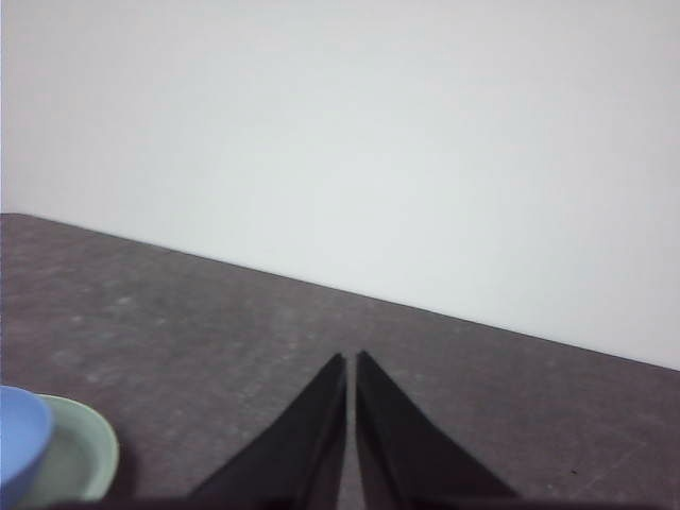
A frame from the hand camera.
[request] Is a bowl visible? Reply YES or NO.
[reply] YES
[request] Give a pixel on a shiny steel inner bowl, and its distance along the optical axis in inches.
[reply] I don't see the shiny steel inner bowl anywhere in the frame.
